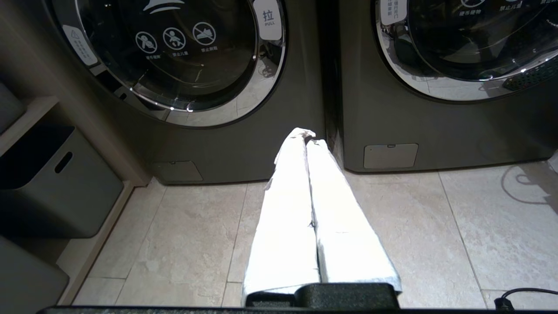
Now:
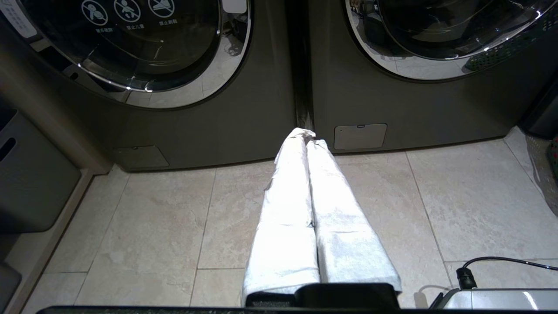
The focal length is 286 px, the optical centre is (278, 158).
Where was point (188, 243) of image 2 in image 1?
[219, 256]
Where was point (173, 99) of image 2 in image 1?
[210, 118]
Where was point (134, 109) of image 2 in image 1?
[174, 127]
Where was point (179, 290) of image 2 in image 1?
[209, 302]
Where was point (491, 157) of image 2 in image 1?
[534, 180]
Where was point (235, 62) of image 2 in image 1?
[269, 83]
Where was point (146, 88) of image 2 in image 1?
[188, 108]
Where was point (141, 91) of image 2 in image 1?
[182, 111]
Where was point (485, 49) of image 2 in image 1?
[522, 70]
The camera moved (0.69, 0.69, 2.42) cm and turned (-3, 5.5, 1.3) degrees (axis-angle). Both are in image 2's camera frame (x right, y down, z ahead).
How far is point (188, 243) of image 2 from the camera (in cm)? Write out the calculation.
In image 1: (219, 256)
Lens distortion: small
Without the rotation = (219, 256) rotated by (3, -5.5, -1.3) degrees = (193, 243)
Disparity in x = 193 - 188 = 5 px, too small to triangulate
Estimated depth ≈ 86.9 cm
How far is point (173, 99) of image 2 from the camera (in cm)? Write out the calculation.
In image 1: (210, 118)
Lens distortion: small
Without the rotation = (210, 118) rotated by (3, -5.5, -1.3) degrees = (178, 103)
Disparity in x = 178 - 173 = 5 px, too small to triangulate
Estimated depth ≈ 78.3 cm
